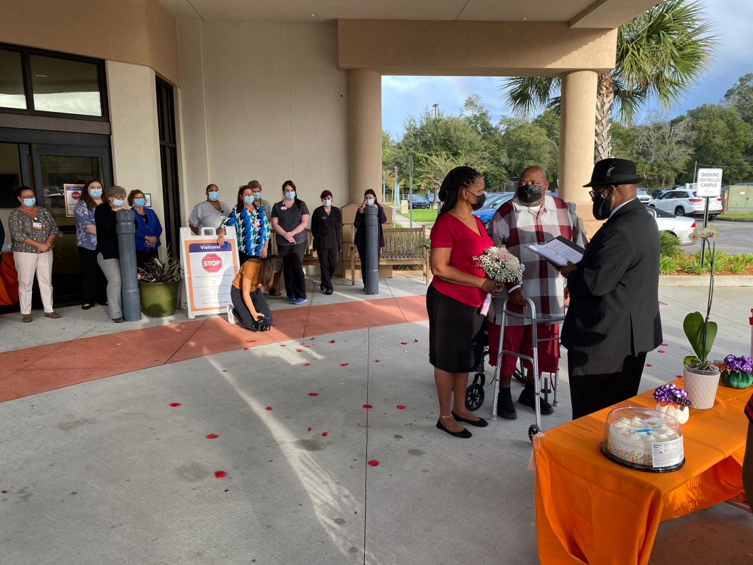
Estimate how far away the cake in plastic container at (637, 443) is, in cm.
238.9
